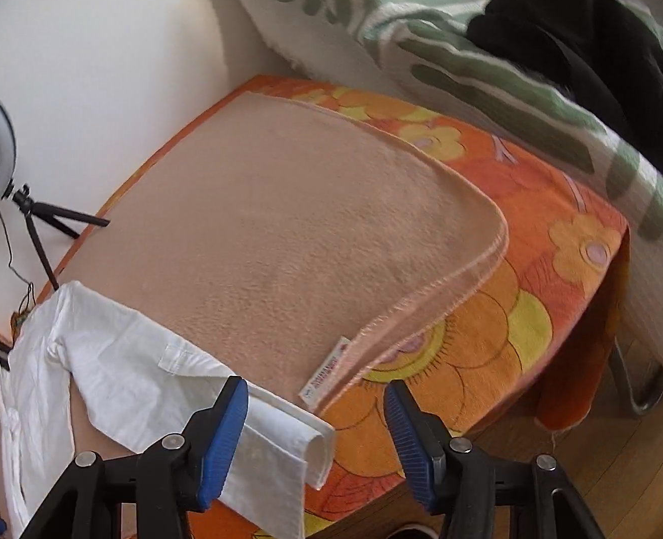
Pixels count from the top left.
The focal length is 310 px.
If I'm looking through this camera, how far away is the spot at pixel <147, 91>? Roughly is fine. Tell me briefly.
Answer:
461 millimeters, roughly.
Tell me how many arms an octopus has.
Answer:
An octopus has eight arms.
I need to know which is nearer the camera, the spot at pixel <351, 243> or the spot at pixel <484, 387>. Answer in a sentence.
Answer:
The spot at pixel <484, 387> is nearer the lens.
Given the peach fleece blanket at <288, 235> and the point at <294, 451>, return the one farther from the camera. Answer in a sentence.
Answer:
The farther one is the peach fleece blanket.
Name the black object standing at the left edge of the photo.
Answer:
A small tripod
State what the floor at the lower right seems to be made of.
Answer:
The floor seems to be made of wood.
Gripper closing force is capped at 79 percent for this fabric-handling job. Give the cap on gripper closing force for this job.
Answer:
79 percent
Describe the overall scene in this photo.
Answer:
A two-fingered gripper reaches over a table covered with a bright floral cloth, with a plain pinkish-tan blanket and a white garment laid on top. A small black tripod stands at the left by a white wall, and a leaf-patterned cover with dark fabric on it is at the upper right.
How far back from the lens is the spot at pixel <197, 318>? Roughly is fine. Tell me briefly.
Answer:
Maybe 203 millimeters.
